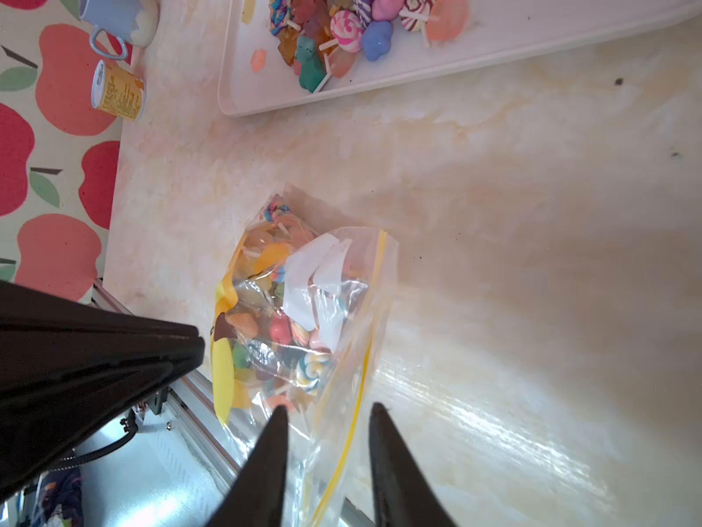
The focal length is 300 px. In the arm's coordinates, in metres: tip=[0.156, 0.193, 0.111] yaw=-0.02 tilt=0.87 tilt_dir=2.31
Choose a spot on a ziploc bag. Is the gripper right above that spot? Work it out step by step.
Ziploc bag: pixel (304, 293)
Going straight down, the gripper lands at: (437, 366)
Offset right in the picture: about -0.042 m
Offset up in the picture: about 0.039 m
Picture right, in the arm's axes = (cos(yaw), sin(yaw)) = (cos(-0.02), sin(-0.02)) = (1.000, -0.020)
Picture up, in the arm's axes = (-sin(yaw), cos(yaw)) = (0.020, 1.000)
Move = offset right * picture right + offset up * picture up = -0.042 * (1.000, -0.020) + 0.039 * (0.020, 1.000) = (-0.041, 0.040) m
Goal = tip + move = (0.156, 0.193) + (-0.041, 0.040) = (0.115, 0.233) m
Distance to move = sqrt((-0.041)^2 + 0.040^2) = 0.057 m
Lined up (within 0.02 m)? 0.057 >= 0.02, so no
